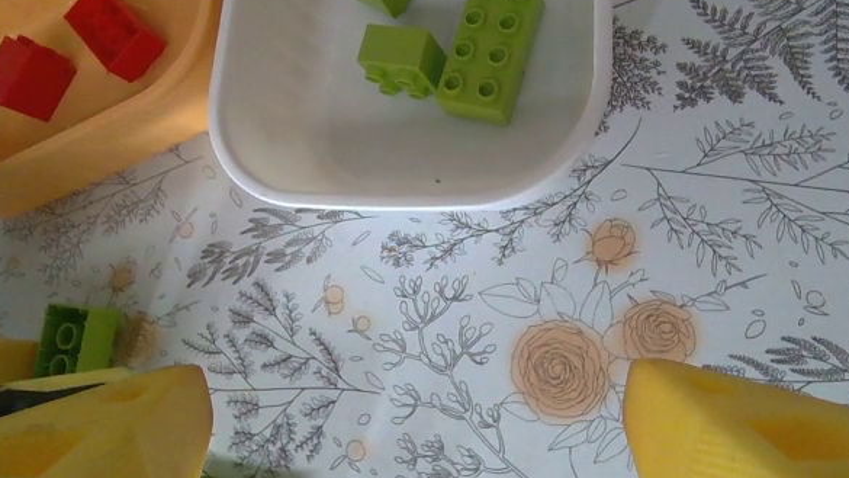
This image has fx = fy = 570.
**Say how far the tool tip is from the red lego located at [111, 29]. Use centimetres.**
32.5 centimetres

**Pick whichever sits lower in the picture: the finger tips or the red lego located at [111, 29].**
The finger tips

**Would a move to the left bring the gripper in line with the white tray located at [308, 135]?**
Yes

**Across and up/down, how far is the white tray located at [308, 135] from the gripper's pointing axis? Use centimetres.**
Left by 5.2 centimetres, then down by 3.2 centimetres

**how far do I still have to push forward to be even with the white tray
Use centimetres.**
20.2 centimetres

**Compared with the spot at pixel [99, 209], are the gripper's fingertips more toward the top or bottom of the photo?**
Bottom

